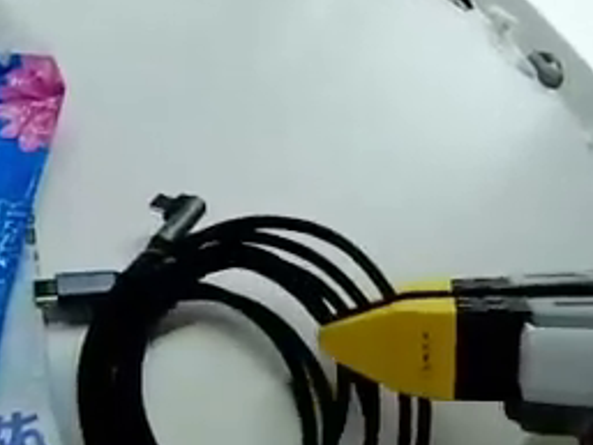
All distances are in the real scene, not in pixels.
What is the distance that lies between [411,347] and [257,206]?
0.101m

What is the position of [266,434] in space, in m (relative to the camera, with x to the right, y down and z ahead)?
(-0.008, 0.068, 0.148)

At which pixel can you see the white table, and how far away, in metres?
(308, 10), 0.423 metres

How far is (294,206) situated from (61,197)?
0.106 metres

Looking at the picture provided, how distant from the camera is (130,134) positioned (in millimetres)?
195

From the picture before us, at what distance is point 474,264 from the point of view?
30.2 centimetres

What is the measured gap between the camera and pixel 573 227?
55.0 cm

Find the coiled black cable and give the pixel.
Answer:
[238,379]

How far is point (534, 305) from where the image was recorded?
0.128 m

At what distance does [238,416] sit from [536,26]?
8.254 ft

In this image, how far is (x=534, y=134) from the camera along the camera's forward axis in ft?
2.331

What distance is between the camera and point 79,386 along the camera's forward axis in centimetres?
11.4

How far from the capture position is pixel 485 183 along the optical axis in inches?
16.07

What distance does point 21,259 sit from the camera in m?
0.126

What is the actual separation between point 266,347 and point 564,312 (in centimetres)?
10.2

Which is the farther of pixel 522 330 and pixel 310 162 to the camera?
pixel 310 162

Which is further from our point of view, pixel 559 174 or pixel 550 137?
pixel 550 137

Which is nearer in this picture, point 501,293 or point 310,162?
point 501,293

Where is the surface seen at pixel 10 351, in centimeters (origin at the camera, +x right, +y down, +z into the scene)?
(-7.5, 3.3, 10.9)
